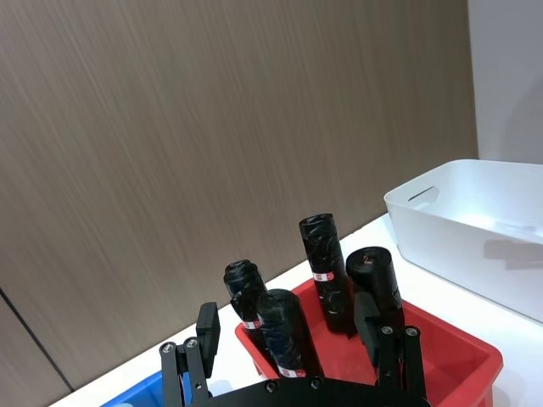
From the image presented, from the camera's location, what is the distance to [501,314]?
417 mm

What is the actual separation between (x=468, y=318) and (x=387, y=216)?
1.075ft

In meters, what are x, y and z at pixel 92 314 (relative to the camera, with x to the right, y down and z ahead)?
(-0.275, 0.176, 0.505)

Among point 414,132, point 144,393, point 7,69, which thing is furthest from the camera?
point 414,132

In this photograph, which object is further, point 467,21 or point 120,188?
point 467,21

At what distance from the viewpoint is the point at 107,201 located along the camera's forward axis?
0.490 metres

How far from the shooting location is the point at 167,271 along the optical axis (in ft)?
1.796

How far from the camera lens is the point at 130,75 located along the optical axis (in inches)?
18.76

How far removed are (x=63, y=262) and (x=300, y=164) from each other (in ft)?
1.362

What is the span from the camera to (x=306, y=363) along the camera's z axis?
31.0 centimetres

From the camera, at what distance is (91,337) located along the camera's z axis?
0.509 m

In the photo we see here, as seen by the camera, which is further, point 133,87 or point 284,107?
point 284,107

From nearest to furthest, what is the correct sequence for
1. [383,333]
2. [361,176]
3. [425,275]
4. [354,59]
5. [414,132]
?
[383,333], [425,275], [354,59], [361,176], [414,132]

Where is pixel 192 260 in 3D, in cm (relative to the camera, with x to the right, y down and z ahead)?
(-13.6, 10.4, 56.4)

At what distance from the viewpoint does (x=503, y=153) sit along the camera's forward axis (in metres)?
0.806

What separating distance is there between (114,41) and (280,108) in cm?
27.2

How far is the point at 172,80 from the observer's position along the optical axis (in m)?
0.503

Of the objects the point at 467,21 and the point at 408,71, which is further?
the point at 467,21

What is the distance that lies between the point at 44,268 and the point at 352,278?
1.395 feet

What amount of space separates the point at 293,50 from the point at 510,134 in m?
0.566

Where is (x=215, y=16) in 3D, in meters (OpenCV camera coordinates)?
(-0.090, -0.282, 0.513)

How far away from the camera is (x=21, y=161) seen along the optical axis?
17.17 inches
